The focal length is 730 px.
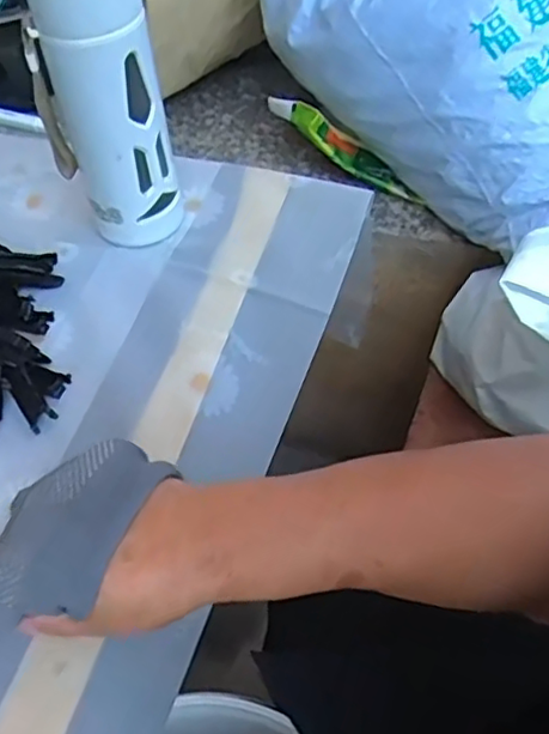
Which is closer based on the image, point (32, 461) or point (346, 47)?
point (32, 461)

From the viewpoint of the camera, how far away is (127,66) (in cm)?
45.7

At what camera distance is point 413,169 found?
2.217ft

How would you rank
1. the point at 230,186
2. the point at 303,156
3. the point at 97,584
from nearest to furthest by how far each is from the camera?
1. the point at 97,584
2. the point at 230,186
3. the point at 303,156

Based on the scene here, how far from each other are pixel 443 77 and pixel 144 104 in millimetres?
266

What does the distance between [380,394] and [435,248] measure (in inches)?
9.08

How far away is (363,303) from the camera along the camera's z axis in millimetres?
756

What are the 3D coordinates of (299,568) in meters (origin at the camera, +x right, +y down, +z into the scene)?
(0.012, 0.095, 0.350)

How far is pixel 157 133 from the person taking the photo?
0.51 metres

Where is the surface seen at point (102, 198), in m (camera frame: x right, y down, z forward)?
(-0.129, -0.127, 0.537)

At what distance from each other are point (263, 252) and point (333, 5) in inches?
9.78

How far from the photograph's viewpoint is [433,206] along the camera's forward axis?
68.8 cm

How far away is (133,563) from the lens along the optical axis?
0.35 metres

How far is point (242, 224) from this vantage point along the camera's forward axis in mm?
575

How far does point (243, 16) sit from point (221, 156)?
0.15 meters

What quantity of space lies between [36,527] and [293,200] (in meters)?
0.34

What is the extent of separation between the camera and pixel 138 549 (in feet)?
1.14

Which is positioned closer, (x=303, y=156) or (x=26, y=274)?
(x=26, y=274)

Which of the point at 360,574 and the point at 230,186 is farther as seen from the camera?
the point at 230,186

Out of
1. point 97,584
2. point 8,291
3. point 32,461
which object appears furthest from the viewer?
point 8,291

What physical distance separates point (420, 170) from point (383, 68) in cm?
9.7

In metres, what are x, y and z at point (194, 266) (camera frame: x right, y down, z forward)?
(-0.061, -0.077, 0.547)

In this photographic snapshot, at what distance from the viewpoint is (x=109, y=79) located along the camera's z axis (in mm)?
457
